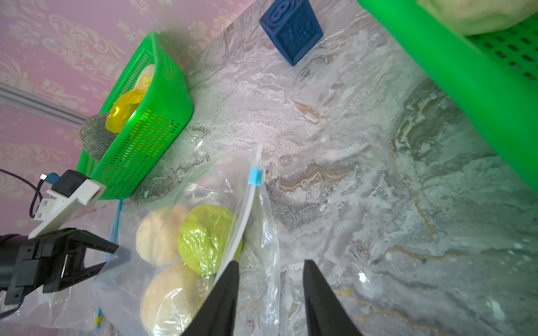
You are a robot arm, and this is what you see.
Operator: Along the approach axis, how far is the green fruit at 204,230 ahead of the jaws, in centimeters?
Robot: 8.7 cm
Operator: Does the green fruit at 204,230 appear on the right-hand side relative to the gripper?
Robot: no
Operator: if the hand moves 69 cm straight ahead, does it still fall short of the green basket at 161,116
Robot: no
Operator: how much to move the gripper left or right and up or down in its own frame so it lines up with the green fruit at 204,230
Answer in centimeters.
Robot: left: 7.0 cm and down: 5.9 cm
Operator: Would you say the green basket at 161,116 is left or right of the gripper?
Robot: left
